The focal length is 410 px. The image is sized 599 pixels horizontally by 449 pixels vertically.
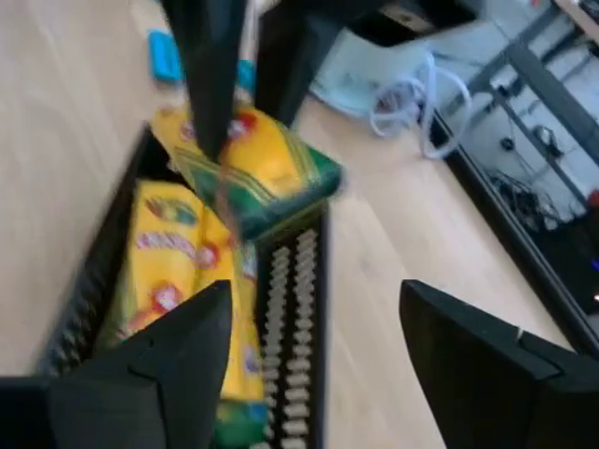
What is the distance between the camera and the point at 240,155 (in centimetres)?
12.2

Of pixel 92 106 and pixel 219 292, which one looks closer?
pixel 219 292

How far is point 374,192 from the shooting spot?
37.9 centimetres

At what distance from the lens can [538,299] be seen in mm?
424

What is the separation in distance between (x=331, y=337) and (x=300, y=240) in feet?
0.250

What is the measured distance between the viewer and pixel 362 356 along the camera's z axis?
0.269 m

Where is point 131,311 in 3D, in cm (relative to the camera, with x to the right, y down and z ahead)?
(-6.5, 3.4, 15.2)

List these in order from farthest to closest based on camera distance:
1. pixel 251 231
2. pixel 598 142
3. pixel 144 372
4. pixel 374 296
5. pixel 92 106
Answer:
pixel 598 142, pixel 374 296, pixel 92 106, pixel 251 231, pixel 144 372

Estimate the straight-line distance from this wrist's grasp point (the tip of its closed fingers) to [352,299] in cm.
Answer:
18.8

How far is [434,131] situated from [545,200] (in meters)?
2.055

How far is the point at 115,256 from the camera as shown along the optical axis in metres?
0.171

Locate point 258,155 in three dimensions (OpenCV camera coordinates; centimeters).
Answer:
(-1.2, -2.1, 12.2)

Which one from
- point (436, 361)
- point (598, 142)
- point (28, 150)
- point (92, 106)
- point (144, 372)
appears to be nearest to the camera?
point (144, 372)

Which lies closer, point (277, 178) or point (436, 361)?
point (436, 361)

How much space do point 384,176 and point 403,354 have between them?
0.181 meters

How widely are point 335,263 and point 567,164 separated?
7.660 ft

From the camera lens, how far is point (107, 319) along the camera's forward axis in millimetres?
158

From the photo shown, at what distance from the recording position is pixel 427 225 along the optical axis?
0.395m

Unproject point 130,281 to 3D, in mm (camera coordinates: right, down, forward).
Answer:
(-68, 23, 159)

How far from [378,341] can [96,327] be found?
19.0cm

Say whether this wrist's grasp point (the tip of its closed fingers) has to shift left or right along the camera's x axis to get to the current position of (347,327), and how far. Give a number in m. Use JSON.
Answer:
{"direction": "right", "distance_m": 0.028}

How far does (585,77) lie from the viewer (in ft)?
7.367

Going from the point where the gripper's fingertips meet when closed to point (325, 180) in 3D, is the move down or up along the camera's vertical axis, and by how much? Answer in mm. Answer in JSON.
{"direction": "up", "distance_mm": 32}

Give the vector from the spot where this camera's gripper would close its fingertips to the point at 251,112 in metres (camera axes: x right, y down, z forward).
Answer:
(-0.021, -0.056, 0.026)

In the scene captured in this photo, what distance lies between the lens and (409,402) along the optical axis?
0.879 ft

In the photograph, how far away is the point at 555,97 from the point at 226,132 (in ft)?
7.764

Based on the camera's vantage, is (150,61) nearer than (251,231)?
No
